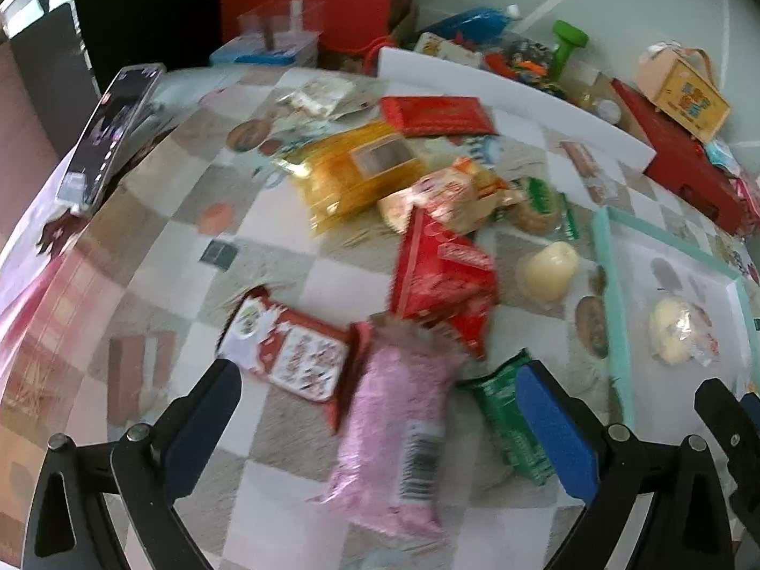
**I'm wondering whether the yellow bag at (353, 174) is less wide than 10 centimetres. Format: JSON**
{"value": true}

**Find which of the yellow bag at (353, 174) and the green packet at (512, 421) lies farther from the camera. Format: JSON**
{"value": "yellow bag"}

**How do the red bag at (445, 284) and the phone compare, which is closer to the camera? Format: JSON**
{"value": "red bag"}

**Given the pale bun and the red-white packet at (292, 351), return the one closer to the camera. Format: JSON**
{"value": "red-white packet"}

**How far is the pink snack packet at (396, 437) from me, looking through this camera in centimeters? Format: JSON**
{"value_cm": 13.2}

